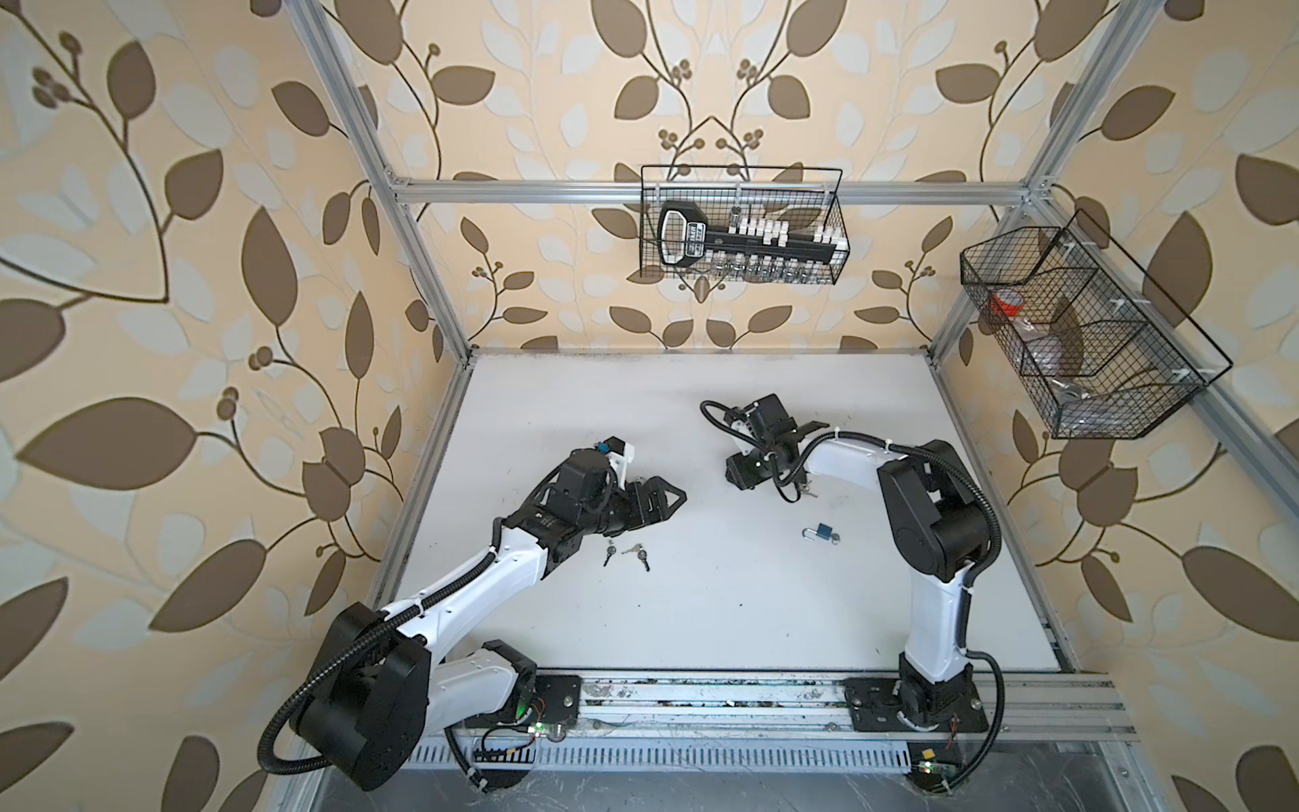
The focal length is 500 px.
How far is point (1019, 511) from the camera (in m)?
0.989
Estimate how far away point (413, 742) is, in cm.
44.4
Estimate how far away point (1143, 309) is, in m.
0.701
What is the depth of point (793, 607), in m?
0.848
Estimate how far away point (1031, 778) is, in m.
0.696
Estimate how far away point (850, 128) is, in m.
0.866
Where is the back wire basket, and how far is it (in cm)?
(737, 224), 83.4 cm
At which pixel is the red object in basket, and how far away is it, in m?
(1007, 302), 0.900 m
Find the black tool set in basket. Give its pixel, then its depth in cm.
(685, 236), 86.0 cm
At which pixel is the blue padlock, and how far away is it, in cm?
(821, 532), 92.7 cm
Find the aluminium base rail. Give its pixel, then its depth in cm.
(632, 720), 74.3 cm
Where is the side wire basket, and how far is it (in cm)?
(1102, 354), 74.3 cm
